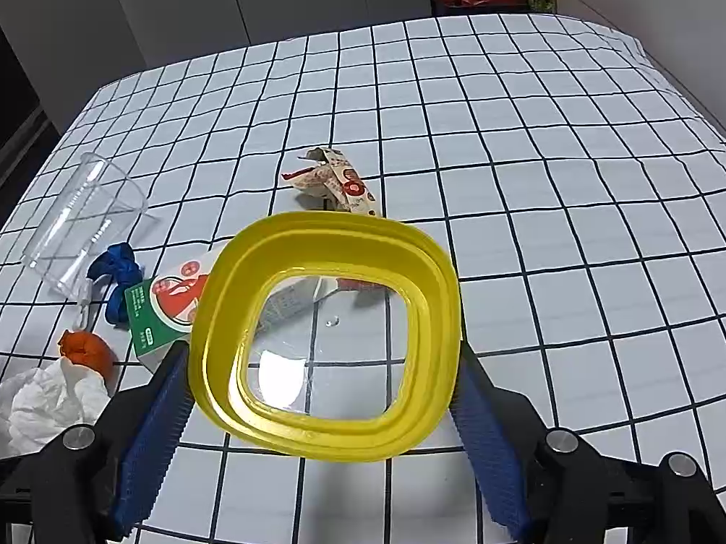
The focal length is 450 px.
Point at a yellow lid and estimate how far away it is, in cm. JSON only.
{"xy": [383, 251], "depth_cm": 13.3}
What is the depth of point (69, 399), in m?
0.204
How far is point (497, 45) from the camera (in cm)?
41.5
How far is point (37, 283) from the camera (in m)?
0.314
